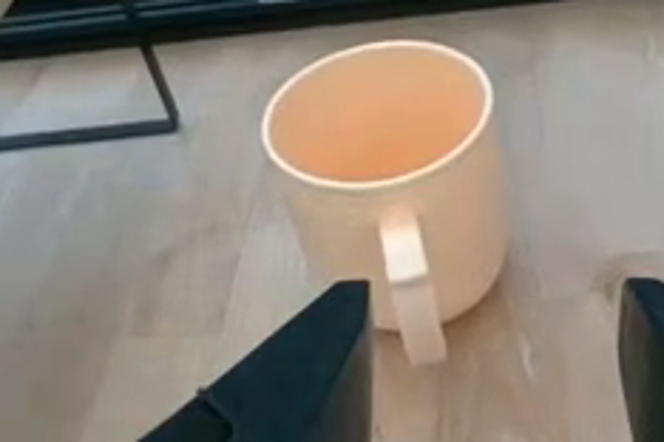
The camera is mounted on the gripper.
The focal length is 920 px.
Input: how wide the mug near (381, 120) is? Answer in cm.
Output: 7.8
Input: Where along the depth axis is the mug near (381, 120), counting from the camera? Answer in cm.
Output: 37.6
